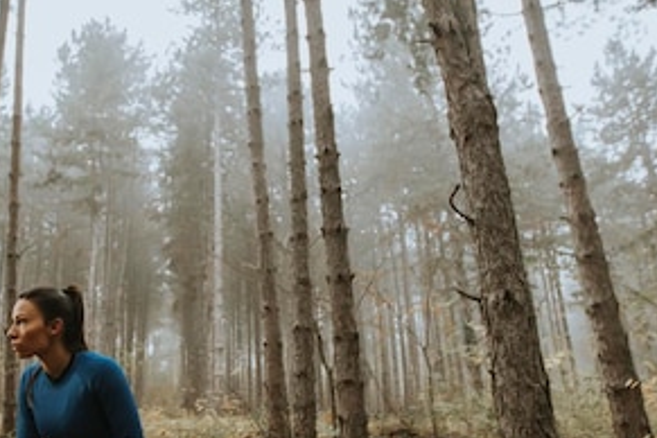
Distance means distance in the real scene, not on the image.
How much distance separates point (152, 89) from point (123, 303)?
945 cm

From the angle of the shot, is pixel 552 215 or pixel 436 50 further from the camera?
pixel 552 215

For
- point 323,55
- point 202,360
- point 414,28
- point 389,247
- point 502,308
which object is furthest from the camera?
point 389,247

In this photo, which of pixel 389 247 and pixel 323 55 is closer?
pixel 323 55

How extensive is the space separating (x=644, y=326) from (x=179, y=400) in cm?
1498

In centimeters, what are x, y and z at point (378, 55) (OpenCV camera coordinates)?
(69, -277, 997)

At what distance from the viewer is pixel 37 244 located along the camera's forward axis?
2119 centimetres

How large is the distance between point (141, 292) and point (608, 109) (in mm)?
21874

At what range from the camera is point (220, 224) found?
57.2ft

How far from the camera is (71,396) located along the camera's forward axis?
7.95ft

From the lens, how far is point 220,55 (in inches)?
798

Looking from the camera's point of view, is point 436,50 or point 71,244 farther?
point 71,244

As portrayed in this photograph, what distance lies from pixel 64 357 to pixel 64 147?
67.4ft

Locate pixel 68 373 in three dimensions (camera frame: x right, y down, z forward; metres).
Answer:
(-1.31, 0.78, 2.52)

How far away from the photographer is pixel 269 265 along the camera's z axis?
855cm

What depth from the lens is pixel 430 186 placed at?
18839 mm

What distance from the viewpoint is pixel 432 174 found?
63.5 feet

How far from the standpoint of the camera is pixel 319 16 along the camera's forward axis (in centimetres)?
717

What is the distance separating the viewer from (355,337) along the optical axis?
6.03 metres

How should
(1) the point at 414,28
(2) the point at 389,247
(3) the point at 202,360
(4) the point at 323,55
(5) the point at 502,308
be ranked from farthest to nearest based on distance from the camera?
(2) the point at 389,247 > (3) the point at 202,360 > (1) the point at 414,28 > (4) the point at 323,55 > (5) the point at 502,308

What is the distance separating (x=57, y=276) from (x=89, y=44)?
10124mm

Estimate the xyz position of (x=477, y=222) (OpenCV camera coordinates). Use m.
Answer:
(0.95, 0.04, 4.10)

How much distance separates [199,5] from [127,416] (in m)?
17.8
